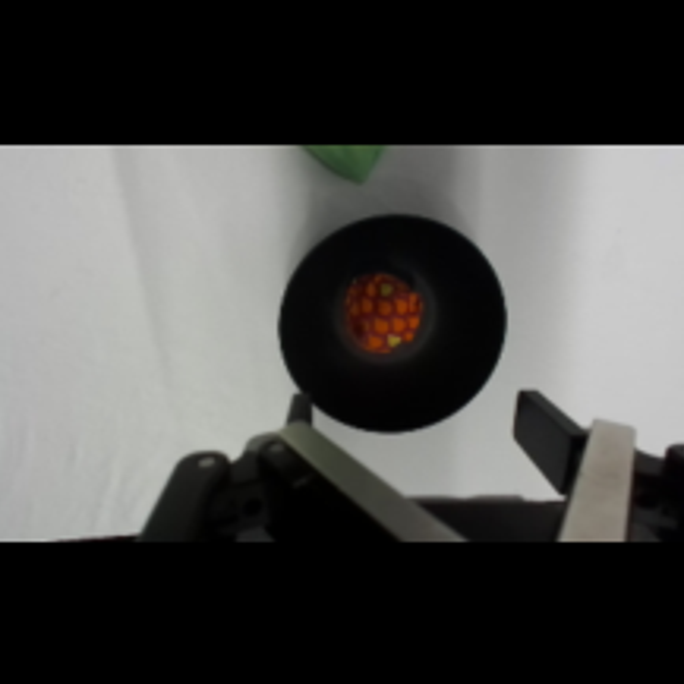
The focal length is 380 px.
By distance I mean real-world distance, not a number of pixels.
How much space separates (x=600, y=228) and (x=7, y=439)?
0.605 meters

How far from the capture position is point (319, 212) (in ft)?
1.088

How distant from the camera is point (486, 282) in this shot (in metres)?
0.301

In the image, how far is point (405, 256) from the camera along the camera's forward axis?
0.332 m

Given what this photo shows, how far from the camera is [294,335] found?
30.9 centimetres

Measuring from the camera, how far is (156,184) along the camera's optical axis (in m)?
0.323

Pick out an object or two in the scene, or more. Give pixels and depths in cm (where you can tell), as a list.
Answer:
- red ball (386, 313)
- light green block (348, 159)
- black bowl (464, 360): 33.3 cm

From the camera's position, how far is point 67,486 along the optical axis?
1.315 feet

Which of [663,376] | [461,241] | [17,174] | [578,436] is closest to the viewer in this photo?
[578,436]

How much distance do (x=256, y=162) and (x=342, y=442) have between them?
27.4 cm

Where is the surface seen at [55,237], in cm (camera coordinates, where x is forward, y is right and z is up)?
(33.3, -25.1, 9.1)

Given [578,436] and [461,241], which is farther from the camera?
[461,241]

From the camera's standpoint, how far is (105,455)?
392 millimetres

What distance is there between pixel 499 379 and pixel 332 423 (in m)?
0.172

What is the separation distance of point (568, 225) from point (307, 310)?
9.51 inches

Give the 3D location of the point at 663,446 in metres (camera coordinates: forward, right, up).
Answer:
(0.400, 0.336, -0.109)

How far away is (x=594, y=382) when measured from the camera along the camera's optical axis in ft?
1.246

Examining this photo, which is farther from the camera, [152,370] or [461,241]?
[152,370]
